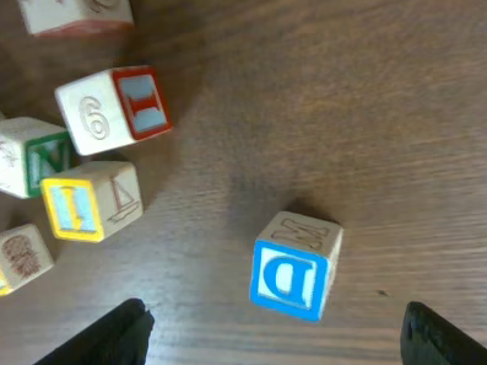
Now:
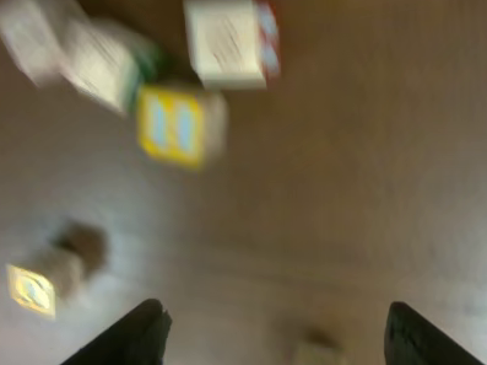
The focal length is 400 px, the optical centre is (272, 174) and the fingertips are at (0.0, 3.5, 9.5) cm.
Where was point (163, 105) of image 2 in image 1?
[63, 193]
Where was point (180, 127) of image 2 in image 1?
[83, 210]
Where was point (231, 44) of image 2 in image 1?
[100, 121]
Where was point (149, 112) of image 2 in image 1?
[52, 204]
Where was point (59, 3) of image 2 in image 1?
out of view
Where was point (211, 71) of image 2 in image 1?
[91, 148]
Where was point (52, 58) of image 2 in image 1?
out of view
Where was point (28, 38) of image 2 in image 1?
out of view
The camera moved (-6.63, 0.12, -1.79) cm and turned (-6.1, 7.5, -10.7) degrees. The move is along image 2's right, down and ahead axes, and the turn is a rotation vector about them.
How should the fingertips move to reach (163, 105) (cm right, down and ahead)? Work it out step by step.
Match in image 1: (63, 193)
Lens distortion: small
Corrected for the turn = (63, 193) rotated by (6.1, -7.5, 10.7) degrees = (-6, 102)
Disparity in x = -6 - 163 = -169 px
Pixels from centre = -6 - 272 = -278 px
Depth = (focal length * move right - pixels from centre * move ahead) / disparity = (400 * (-6.63) - (-278) * (-1.79)) / (-169) = (-2652 - 497.62) / (-169) = -3149.62 / (-169) = 18.6 cm
Right of the camera = (x - centre x) * depth / focal length = (163 - 272) * 18.6 / 400 = -5.1 cm
Down from the camera = (y - centre y) * depth / focal length = (105 - 174) * 18.6 / 400 = -3.2 cm
Offset = (right, down, depth) - fingertips = (-5.1, -3.2, 18.6) - (0.0, 3.5, 9.5) = (-5.1, -6.7, 9.1) cm
Between the fingers? no
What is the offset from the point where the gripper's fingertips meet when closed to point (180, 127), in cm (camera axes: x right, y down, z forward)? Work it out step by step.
Match in image 1: (83, 210)
Lens distortion: small
Corrected for the turn = (83, 210) rotated by (6.1, -7.5, 10.7) degrees = (15, 125)
Disparity in x = 15 - 180 = -165 px
Pixels from centre = 15 - 272 = -257 px
Depth = (focal length * move right - pixels from centre * move ahead) / disparity = (400 * (-6.63) - (-257) * (-1.79)) / (-165) = (-2652 - 460.03) / (-165) = -3112.03 / (-165) = 18.9 cm
Right of the camera = (x - centre x) * depth / focal length = (180 - 272) * 18.9 / 400 = -4.3 cm
Down from the camera = (y - centre y) * depth / focal length = (127 - 174) * 18.9 / 400 = -2.2 cm
Offset = (right, down, depth) - fingertips = (-4.3, -2.2, 18.9) - (0.0, 3.5, 9.5) = (-4.3, -5.7, 9.4) cm
Between the fingers? no
